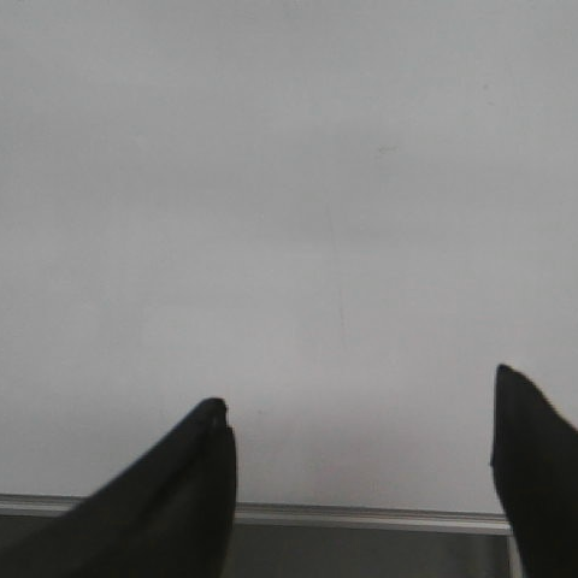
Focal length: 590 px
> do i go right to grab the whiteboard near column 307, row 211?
No
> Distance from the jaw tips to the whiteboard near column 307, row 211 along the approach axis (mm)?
193 millimeters
